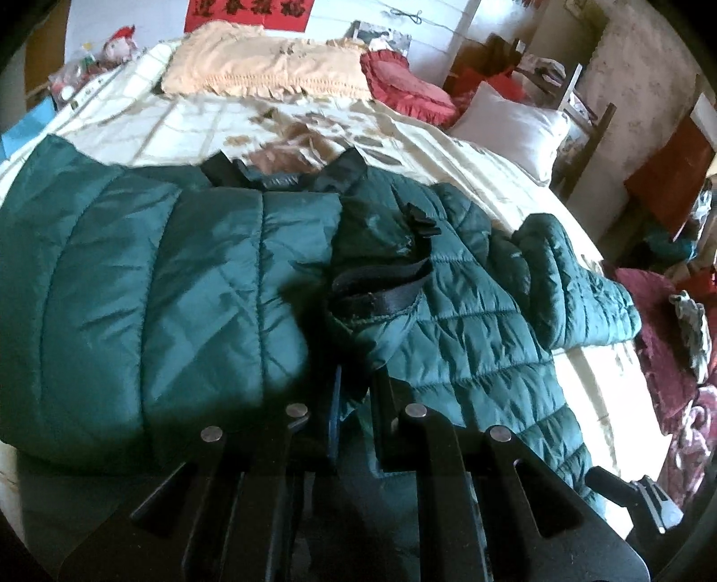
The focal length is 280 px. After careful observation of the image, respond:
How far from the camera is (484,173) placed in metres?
0.458

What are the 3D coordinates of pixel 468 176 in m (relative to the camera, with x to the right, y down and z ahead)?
(0.201, -0.205, 0.424)

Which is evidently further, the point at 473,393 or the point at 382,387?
the point at 473,393

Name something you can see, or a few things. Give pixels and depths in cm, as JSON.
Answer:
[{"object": "cream patterned sheet", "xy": [157, 130], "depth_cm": 27.9}, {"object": "white pillow", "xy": [511, 130], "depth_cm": 64.1}, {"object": "red cushion", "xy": [403, 85], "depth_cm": 69.4}, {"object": "peach pillow", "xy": [269, 67], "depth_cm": 56.9}, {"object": "dark green quilted jacket", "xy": [202, 291], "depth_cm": 11.2}]

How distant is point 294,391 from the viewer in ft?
0.364

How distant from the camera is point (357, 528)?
0.098m

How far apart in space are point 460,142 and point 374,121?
0.785 ft

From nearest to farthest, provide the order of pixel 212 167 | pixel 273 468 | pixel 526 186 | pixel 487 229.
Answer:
pixel 273 468
pixel 212 167
pixel 487 229
pixel 526 186

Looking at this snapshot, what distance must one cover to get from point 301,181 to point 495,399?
0.780ft

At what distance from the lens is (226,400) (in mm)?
101

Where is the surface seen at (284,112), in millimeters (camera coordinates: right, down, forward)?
(-110, -283, 356)

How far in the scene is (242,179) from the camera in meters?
0.215

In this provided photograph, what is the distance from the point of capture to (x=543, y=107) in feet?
2.190

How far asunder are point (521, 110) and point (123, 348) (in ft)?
3.547

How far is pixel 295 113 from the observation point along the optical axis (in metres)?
0.419

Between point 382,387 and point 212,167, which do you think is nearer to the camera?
point 382,387

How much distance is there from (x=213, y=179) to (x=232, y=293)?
0.156m

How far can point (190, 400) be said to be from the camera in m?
0.096
